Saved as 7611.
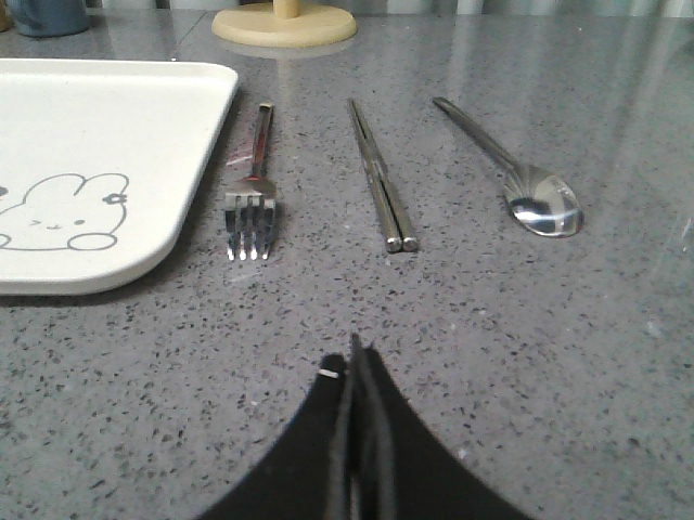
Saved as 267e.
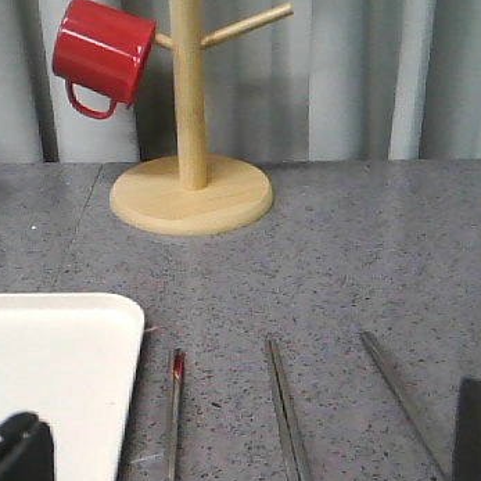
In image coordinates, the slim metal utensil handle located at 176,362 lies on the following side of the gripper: left.
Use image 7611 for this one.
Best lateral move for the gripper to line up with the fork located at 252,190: left.
